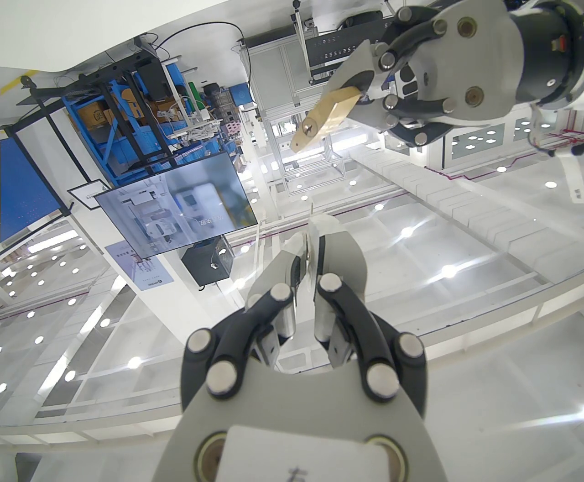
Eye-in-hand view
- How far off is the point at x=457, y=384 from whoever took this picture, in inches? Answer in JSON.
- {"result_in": 127.3}
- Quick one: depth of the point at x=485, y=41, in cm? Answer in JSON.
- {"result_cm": 11.1}
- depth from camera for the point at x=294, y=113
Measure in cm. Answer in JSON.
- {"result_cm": 284.8}
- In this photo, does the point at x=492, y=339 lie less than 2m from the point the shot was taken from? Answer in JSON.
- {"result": false}
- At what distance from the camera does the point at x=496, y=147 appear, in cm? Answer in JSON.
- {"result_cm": 518.8}
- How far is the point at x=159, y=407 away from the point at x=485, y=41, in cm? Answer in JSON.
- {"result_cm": 552.3}
